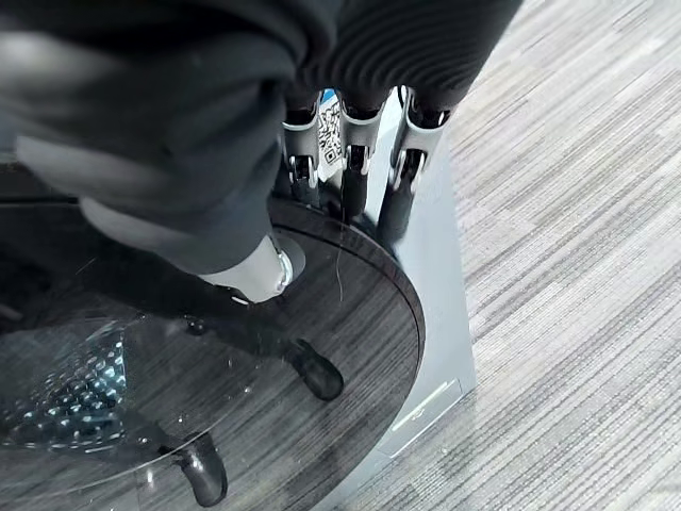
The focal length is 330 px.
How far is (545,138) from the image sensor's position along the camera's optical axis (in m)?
0.801

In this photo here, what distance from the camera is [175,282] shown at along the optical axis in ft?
0.422

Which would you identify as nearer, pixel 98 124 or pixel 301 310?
pixel 98 124

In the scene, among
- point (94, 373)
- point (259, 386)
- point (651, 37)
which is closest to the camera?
point (94, 373)

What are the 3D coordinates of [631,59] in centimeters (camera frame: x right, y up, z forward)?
(77.6, 53.5, 84.0)

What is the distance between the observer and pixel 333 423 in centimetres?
30.6

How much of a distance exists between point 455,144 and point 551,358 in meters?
0.589

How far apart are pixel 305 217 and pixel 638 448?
600 mm

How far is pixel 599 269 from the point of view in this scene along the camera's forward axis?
1.968 feet

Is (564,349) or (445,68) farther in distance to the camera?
(564,349)

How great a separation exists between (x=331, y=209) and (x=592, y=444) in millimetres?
568

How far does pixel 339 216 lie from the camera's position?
0.505ft

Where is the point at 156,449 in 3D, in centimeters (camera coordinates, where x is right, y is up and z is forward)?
(-10.9, -11.7, 22.2)

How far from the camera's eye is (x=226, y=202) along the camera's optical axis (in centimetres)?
6.3

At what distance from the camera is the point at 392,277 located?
188 mm

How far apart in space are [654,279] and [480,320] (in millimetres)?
280

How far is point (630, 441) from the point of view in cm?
46.3

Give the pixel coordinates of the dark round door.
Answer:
[320, 352]
